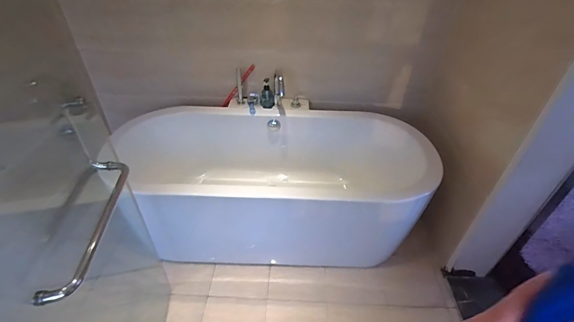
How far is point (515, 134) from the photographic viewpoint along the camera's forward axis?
1.250 m

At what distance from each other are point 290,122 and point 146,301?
1164 mm

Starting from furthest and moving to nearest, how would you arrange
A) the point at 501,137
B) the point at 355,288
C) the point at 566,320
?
1. the point at 355,288
2. the point at 501,137
3. the point at 566,320

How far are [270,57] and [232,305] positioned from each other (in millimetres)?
1306

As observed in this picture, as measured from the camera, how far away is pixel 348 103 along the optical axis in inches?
72.09

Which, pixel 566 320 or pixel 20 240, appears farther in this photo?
pixel 20 240

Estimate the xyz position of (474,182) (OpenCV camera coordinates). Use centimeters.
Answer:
(90.6, 10.5, 147.6)

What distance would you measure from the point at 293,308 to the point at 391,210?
677 millimetres

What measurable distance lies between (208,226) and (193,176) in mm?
415

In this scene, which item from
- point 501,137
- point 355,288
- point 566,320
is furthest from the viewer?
point 355,288

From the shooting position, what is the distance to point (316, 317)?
143.6 centimetres

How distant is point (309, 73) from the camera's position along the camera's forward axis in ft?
5.708

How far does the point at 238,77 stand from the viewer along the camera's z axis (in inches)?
68.57

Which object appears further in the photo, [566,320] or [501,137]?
[501,137]

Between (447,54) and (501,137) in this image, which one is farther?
(447,54)

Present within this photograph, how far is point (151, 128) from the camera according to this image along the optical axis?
61.41 inches

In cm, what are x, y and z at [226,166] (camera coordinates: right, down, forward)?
(-35.8, 3.2, 180.2)

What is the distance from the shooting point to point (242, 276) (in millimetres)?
1571

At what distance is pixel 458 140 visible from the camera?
1534mm

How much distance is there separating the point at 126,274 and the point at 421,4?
80.25 inches

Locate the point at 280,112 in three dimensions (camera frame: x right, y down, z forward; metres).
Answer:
(-0.038, -0.274, 1.726)

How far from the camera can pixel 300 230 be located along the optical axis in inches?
59.23

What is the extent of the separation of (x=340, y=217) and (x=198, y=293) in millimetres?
800
